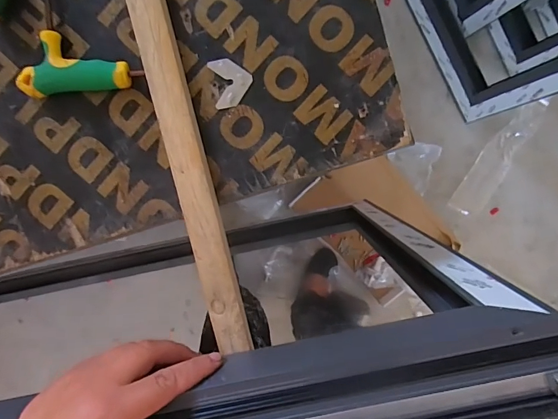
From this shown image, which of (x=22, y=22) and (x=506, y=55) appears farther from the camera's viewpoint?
(x=506, y=55)

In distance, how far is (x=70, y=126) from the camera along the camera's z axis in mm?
320

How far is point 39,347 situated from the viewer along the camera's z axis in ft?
4.159

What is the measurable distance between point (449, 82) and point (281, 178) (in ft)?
3.222

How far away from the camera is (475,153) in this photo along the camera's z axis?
1.156 meters

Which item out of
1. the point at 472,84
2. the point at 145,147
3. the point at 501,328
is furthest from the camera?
the point at 472,84

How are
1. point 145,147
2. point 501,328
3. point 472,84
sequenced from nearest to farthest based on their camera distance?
1. point 501,328
2. point 145,147
3. point 472,84

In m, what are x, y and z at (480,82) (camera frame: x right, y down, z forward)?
(0.567, -0.357, 1.074)

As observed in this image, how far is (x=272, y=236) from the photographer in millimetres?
921

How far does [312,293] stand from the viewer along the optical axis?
43.51 inches

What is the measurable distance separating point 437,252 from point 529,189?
0.894 meters

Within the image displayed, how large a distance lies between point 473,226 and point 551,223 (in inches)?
9.29

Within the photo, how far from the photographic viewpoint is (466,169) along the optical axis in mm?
1146

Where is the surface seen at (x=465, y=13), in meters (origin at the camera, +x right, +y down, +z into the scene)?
(0.520, -0.545, 1.062)

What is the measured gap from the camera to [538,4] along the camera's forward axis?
1.064m

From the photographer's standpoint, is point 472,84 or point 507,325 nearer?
point 507,325

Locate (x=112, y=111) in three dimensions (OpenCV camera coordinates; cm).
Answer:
(-13.6, -8.0, 31.7)

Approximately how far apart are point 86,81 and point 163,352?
220 millimetres

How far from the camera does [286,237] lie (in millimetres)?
936

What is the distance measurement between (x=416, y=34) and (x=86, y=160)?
1.036 metres

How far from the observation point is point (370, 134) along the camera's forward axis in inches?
12.40

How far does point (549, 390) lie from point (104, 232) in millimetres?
360

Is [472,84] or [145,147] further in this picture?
[472,84]
